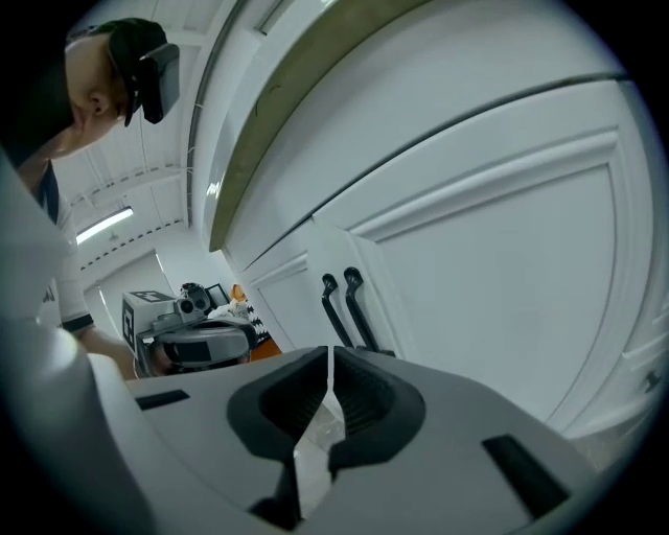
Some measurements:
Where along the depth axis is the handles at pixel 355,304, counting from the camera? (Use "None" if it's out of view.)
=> I'd estimate 6 in.
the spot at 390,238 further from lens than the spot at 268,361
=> yes
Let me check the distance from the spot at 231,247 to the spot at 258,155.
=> 9 in
